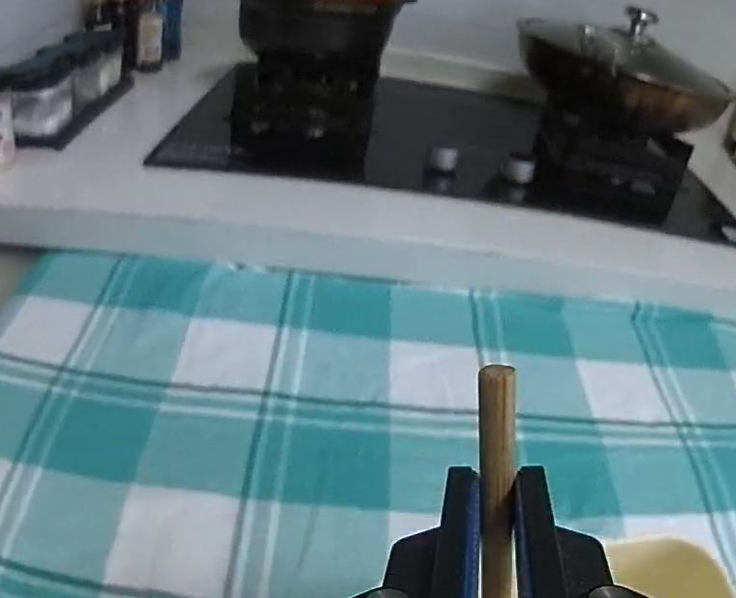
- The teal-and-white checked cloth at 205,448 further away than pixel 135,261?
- no
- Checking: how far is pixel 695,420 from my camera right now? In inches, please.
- 18.0 in
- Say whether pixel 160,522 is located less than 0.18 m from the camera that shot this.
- no
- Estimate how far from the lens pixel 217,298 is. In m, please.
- 0.518 m
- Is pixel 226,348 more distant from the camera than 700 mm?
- no
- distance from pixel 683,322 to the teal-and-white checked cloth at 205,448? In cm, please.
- 48.2 cm
